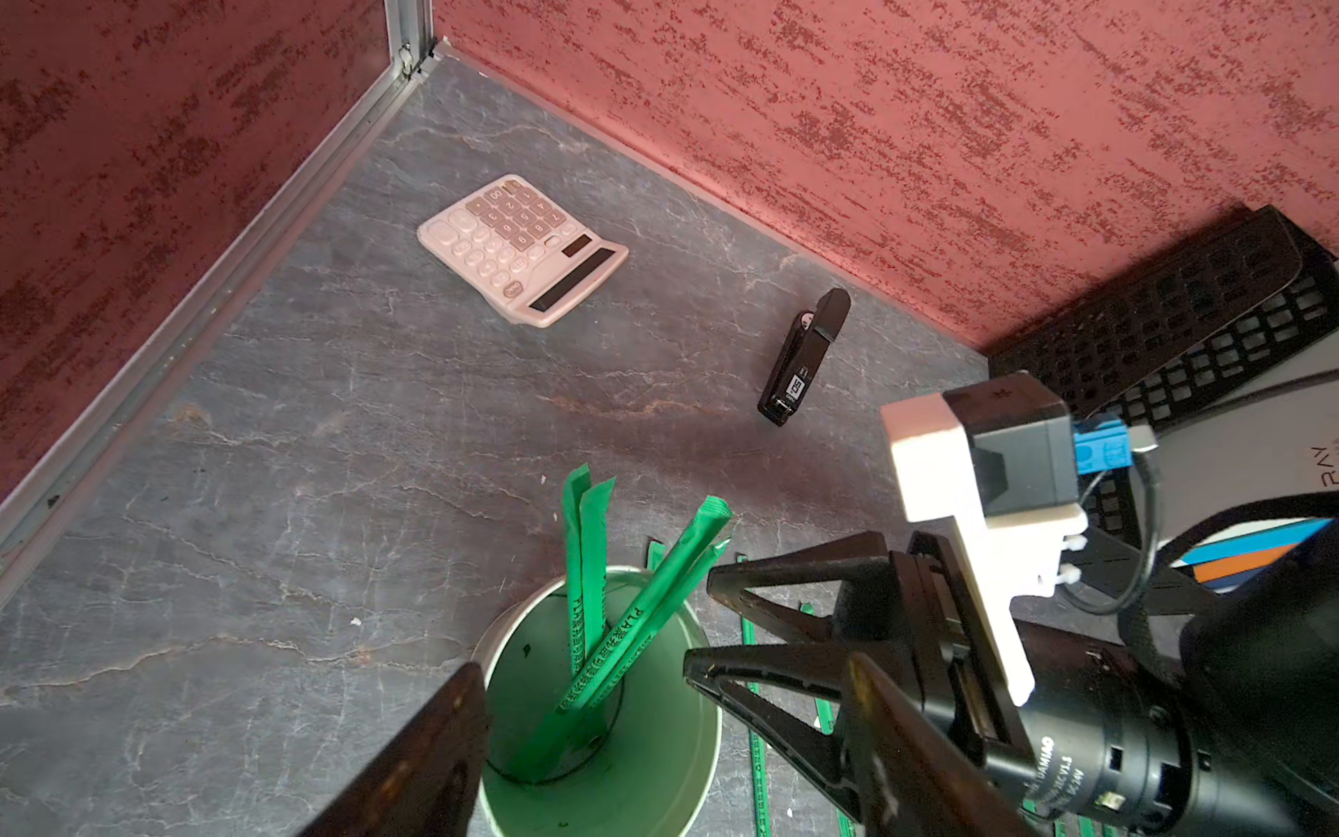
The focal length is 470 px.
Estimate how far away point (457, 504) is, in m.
0.339
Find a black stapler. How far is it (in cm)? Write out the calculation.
Location: (816, 326)
Opposite edges: (766, 417), (837, 288)
Apparent size = √((837 − 766)² + (417 − 288)²) = 147 px
Physical size ≈ 15.0 cm
Depth = focal length × physical size / apparent size = 470 × 15.0 / 147 = 48.0 cm
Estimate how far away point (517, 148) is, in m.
0.477
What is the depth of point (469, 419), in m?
0.364
